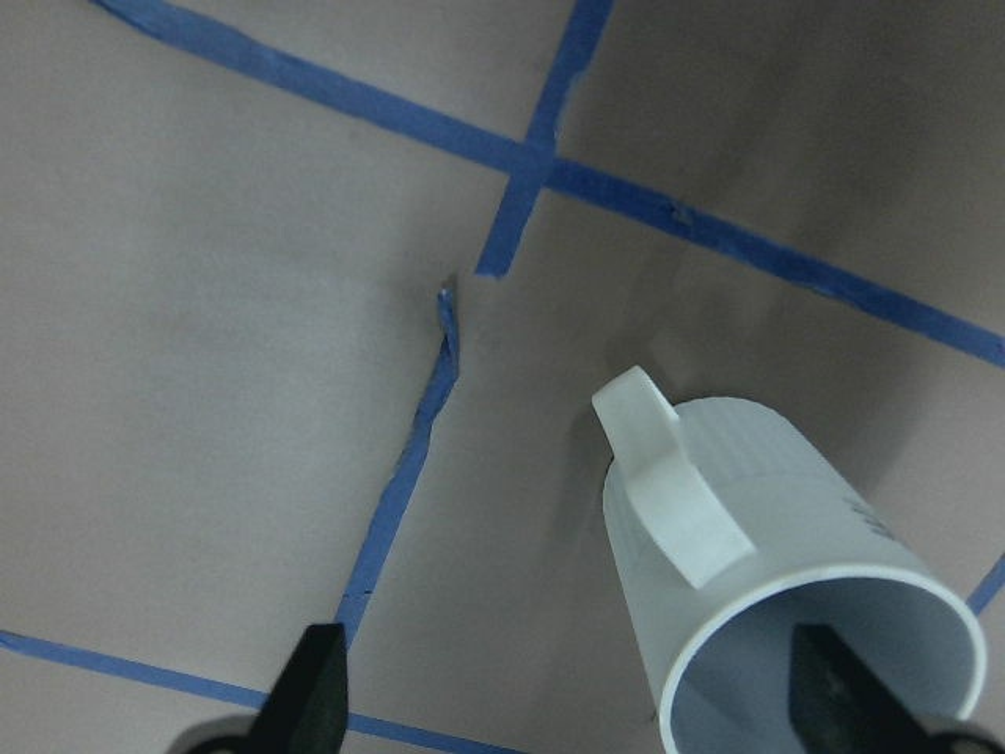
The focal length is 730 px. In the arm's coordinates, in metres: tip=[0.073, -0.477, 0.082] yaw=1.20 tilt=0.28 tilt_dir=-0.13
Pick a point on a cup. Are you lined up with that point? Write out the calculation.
Cup: pixel (745, 541)
Spot straight below the gripper: (523, 433)
Error right in the image ~ 0.046 m
Error up in the image ~ 0.011 m (measured in the arm's xy plane; from this camera angle, the point appears below the landing spot)
Image right, in the arm's axes = (cos(yaw), sin(yaw)) = (cos(1.20), sin(1.20)) = (0.362, 0.932)
Image up, in the arm's axes = (-sin(yaw), cos(yaw)) = (-0.932, 0.362)
Move = error right * image right + error up * image up = 0.046 * (0.362, 0.932) + 0.011 * (-0.932, 0.362) = (0.006, 0.047) m
Target = tip + move = (0.073, -0.477) + (0.006, 0.047) = (0.079, -0.430) m
Length of the move = sqrt(0.006**2 + 0.047**2) = 0.047 m
Lined up (within 0.02 m)? 0.047 >= 0.02, so no
